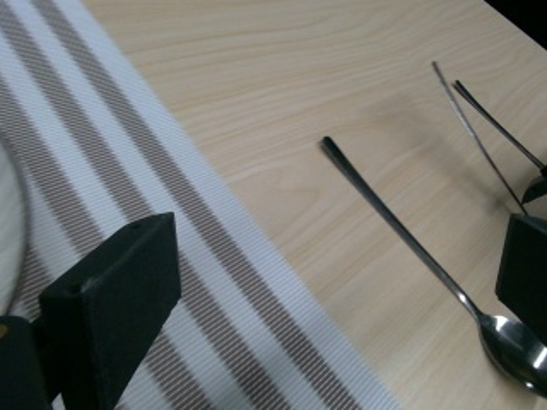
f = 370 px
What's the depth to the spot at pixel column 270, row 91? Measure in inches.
I'd say 9 inches.

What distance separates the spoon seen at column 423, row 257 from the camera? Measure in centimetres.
It's roughly 20 centimetres from the lens.

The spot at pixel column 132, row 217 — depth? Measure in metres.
Around 0.17 metres.

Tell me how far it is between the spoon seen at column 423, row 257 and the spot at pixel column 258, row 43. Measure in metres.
It comes to 0.19 metres.

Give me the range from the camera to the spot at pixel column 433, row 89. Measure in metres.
Estimated at 0.31 metres.

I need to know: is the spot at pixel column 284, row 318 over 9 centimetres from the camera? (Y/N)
Y.

